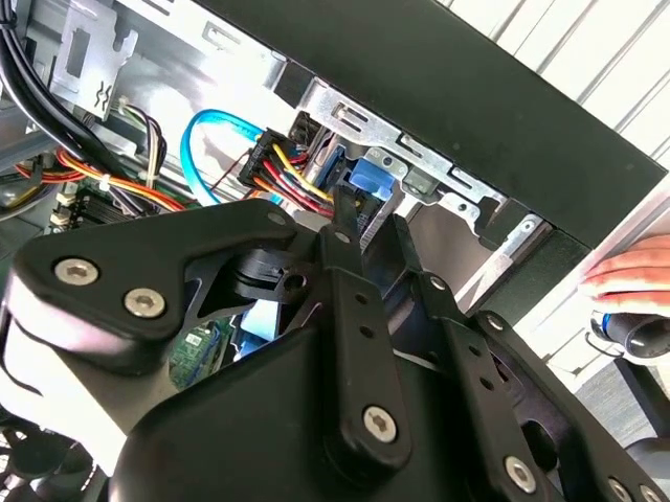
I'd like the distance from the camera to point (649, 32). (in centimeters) 27.6 centimeters
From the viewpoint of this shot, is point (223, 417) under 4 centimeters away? no
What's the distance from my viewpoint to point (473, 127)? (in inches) 5.3 inches
